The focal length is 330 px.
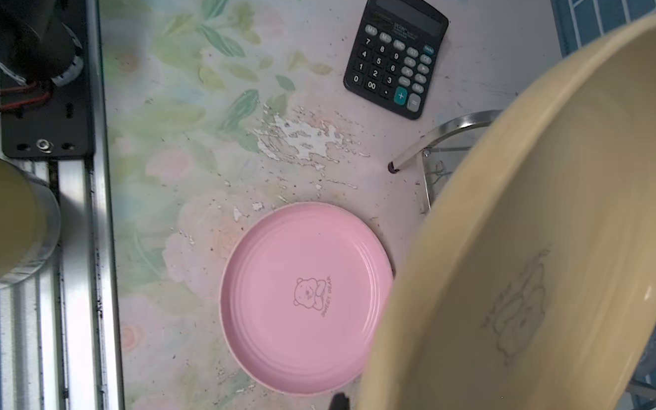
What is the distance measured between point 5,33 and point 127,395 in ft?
0.990

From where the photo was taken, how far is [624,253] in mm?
148

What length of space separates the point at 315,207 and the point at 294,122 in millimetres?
109

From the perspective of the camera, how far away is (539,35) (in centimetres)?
58.3

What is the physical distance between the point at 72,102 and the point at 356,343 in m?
0.384

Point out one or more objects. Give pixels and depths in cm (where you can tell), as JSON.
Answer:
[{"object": "yellow plate", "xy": [542, 268]}, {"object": "pink plate", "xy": [307, 299], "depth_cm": 39.4}]

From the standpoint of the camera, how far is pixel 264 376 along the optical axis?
35.9cm

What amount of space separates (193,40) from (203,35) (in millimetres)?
13

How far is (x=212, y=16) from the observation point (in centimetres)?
43.2

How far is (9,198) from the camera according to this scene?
27.6cm

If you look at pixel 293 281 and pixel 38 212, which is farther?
pixel 293 281

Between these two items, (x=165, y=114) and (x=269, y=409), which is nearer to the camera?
(x=269, y=409)

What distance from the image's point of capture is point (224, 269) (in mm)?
384

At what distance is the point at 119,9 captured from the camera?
40.6 cm

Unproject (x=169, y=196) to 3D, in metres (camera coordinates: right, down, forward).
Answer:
(-0.171, -0.007, 0.384)

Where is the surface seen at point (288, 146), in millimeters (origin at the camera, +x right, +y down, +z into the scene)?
(-47, -67, 428)

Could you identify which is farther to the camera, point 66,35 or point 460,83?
point 460,83

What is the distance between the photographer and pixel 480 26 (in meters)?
0.549
